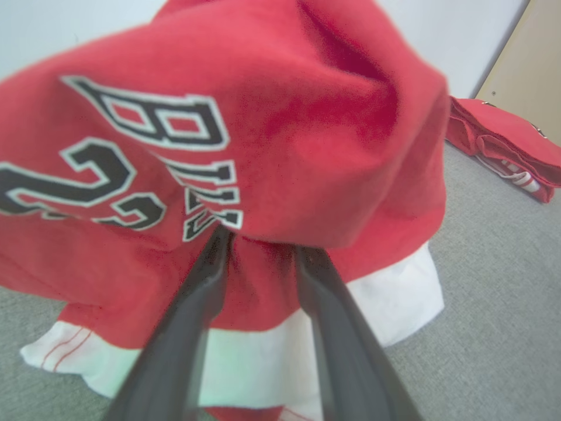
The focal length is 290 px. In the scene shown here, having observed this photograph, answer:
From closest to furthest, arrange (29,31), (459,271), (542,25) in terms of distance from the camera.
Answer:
(459,271) → (29,31) → (542,25)

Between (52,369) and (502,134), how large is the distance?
1.309 ft

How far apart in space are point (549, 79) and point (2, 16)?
1564mm

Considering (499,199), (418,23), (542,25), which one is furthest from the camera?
(542,25)

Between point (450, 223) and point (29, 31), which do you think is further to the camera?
point (29, 31)

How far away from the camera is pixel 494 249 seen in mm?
222

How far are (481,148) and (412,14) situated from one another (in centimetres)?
60.8

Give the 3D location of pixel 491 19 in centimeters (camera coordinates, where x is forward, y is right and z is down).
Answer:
(96.1, 69.6, -63.2)

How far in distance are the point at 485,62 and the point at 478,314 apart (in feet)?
4.518

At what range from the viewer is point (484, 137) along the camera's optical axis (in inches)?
11.86

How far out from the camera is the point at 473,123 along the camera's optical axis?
1.015 feet

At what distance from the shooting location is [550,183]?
0.891 feet

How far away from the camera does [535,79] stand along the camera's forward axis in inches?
44.21

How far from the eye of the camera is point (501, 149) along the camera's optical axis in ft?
0.972

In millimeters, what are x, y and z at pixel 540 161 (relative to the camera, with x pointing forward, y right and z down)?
(271, 241, -46)

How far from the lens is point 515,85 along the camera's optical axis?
1.179 metres

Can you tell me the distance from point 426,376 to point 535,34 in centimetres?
149.5

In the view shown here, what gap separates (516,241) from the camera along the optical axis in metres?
0.239

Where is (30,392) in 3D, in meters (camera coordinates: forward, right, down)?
(0.093, -0.095, 0.069)

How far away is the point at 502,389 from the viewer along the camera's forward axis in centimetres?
14.6

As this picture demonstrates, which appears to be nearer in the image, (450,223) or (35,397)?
(35,397)

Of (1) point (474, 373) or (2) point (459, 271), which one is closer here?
(1) point (474, 373)

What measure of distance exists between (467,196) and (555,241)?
0.087 m
